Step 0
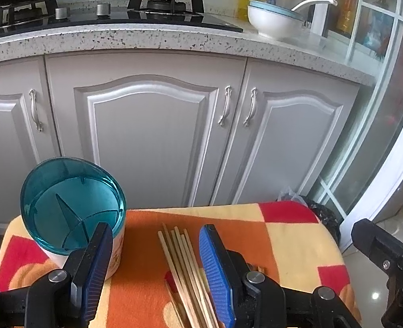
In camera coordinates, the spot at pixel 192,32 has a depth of 0.430 metres.
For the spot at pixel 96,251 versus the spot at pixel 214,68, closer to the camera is the spot at pixel 96,251.
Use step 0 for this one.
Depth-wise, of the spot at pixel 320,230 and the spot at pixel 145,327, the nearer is the spot at pixel 145,327.
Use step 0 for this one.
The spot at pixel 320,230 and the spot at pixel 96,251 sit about 0.461 metres from each other.
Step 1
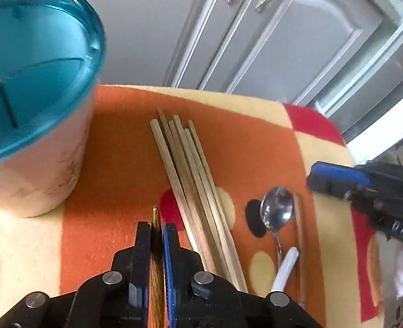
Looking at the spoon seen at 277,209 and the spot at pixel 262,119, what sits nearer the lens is the spoon seen at 277,209.
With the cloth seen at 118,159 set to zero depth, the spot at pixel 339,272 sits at 0.043 metres.
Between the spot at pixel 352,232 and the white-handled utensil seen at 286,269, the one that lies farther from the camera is the spot at pixel 352,232.
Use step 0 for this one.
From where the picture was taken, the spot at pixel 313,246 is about 0.408 metres away.
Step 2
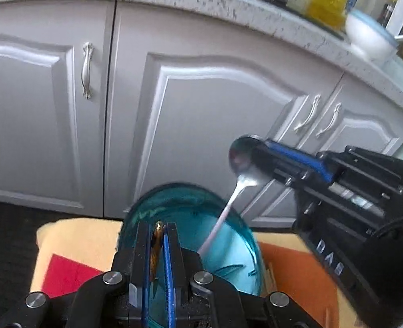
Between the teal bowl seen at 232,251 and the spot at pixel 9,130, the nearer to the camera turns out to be the teal bowl seen at 232,251.
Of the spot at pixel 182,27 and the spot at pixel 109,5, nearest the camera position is the spot at pixel 109,5.
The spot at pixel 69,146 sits 0.491 metres from the camera.
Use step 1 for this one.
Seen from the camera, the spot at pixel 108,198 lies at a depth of 0.179 metres.
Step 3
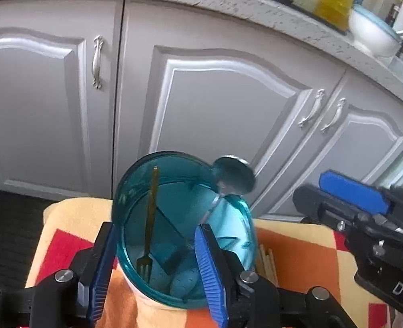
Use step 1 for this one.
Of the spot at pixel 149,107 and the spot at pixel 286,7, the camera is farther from the spot at pixel 286,7.
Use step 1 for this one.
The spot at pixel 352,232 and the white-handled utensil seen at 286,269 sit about 0.145 metres from each other.
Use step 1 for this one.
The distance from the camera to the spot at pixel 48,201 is 0.132 metres.
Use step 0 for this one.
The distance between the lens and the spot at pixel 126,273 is 0.312 metres.
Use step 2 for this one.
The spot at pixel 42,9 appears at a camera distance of 0.257 metres.
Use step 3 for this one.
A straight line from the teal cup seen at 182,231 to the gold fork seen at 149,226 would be 0.033 metres long.
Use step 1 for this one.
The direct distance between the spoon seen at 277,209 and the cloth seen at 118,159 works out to 0.149 metres.
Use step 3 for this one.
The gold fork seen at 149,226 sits 0.210 metres from the camera.
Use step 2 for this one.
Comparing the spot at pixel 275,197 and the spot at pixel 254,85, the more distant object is the spot at pixel 275,197.
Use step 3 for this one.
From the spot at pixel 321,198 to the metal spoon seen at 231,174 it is 0.086 metres.
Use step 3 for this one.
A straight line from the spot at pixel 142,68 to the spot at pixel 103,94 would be 0.096 metres long.
